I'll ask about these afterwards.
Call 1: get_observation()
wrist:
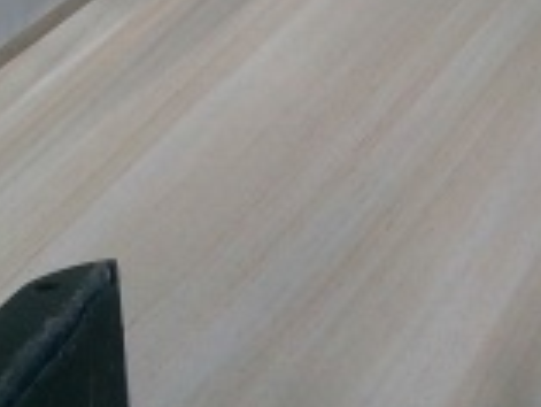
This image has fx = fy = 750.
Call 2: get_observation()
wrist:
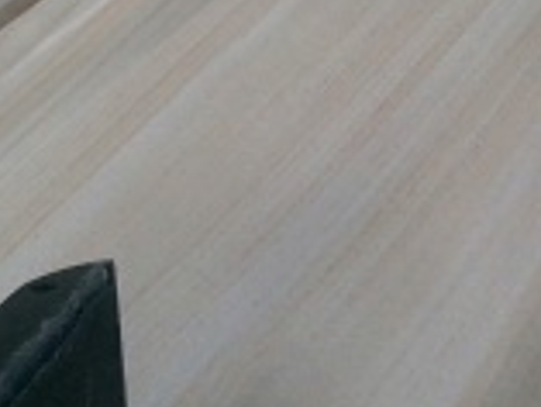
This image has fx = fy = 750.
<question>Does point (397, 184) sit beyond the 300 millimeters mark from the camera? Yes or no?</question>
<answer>No</answer>
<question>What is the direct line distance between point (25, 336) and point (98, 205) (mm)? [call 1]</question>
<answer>approx 89 millimeters</answer>
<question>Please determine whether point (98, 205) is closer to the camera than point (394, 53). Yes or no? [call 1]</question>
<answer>Yes</answer>
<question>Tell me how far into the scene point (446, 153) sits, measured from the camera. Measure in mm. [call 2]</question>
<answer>Looks like 154 millimeters.</answer>
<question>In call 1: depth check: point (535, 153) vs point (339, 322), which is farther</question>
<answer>Point (535, 153) is farther.</answer>
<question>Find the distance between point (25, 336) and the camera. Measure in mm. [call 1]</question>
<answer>Approximately 72 millimeters.</answer>
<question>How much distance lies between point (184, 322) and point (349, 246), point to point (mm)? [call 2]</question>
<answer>My estimate is 34 millimeters.</answer>
